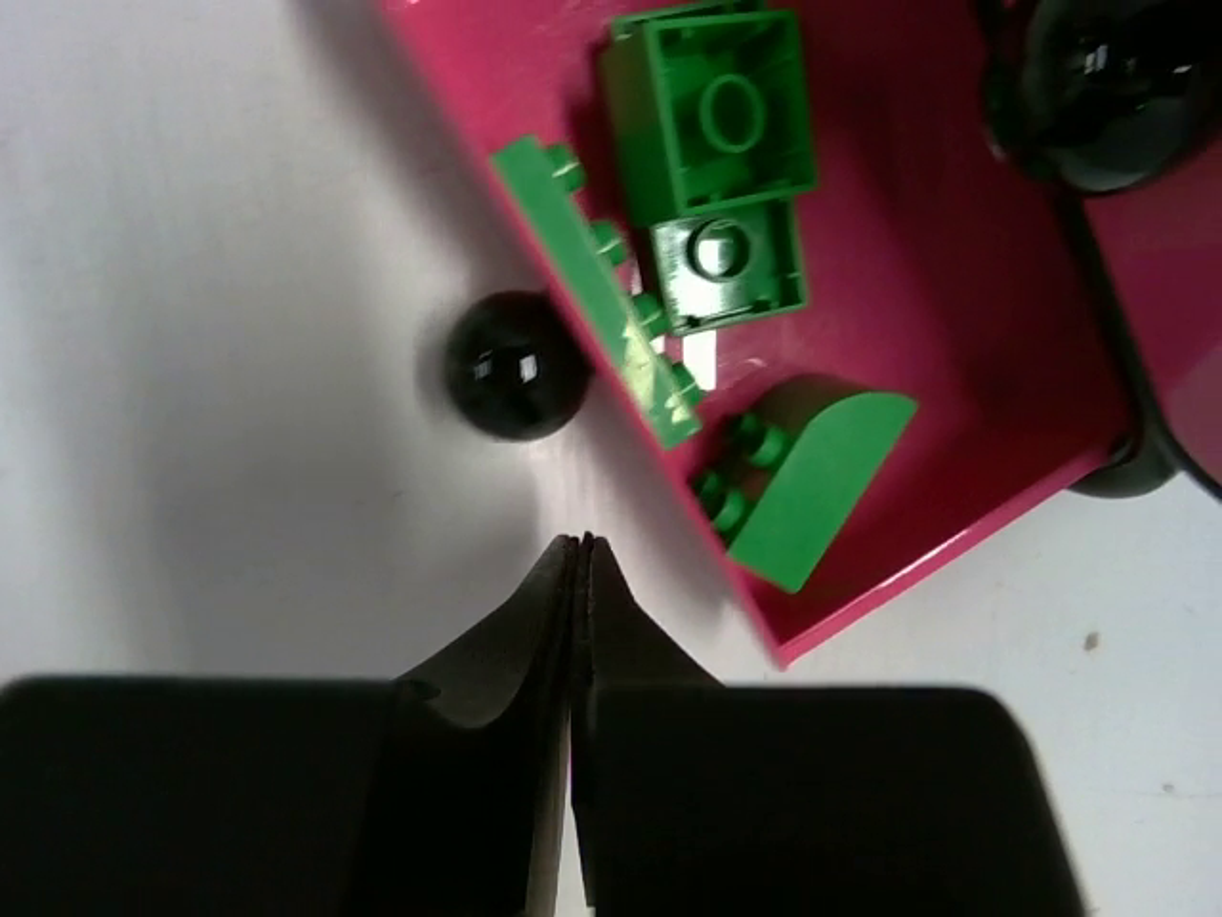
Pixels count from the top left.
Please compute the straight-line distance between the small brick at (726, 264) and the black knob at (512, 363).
5.3 centimetres

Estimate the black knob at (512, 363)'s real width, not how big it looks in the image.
2.8 centimetres

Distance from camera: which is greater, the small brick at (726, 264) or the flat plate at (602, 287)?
the small brick

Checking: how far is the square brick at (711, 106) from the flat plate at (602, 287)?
4.3 centimetres

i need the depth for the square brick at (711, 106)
14.4 centimetres

